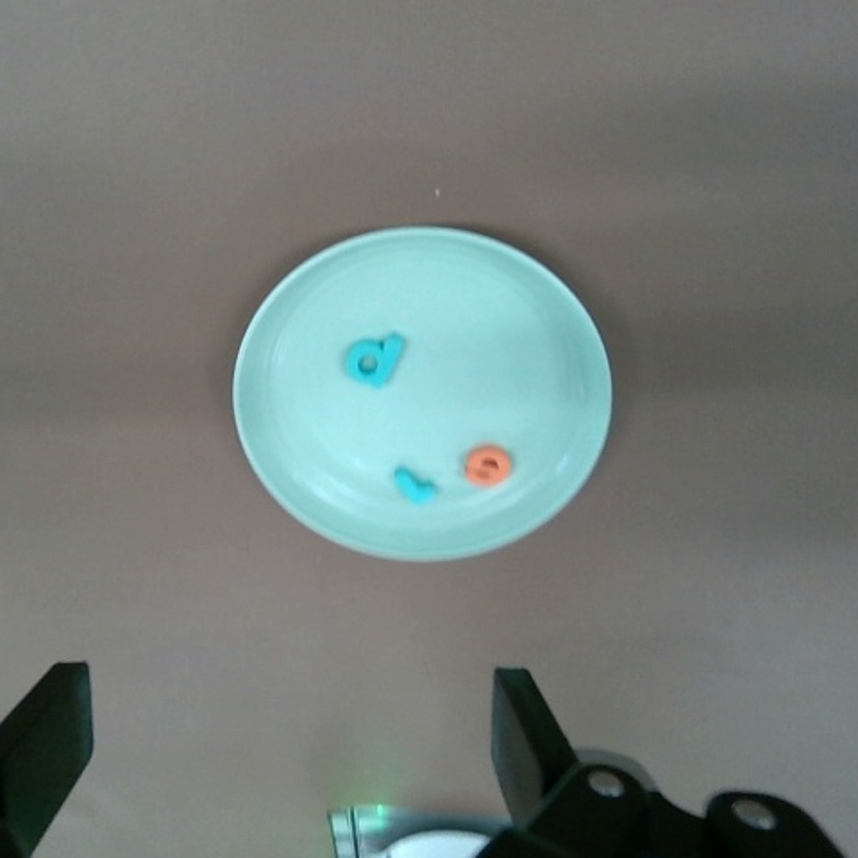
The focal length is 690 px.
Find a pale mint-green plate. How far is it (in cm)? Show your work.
Location: (504, 365)
Endpoints: (235, 394), (610, 394)
Apparent size = 610 - 235 = 375 px
Physical size ≈ 19.5 cm
Distance from the camera = focal length × physical size / apparent size = 690 × 19.5 / 375 = 35.9 cm
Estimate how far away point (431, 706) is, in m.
0.531
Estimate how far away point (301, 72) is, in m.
0.310
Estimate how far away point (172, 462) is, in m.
0.435
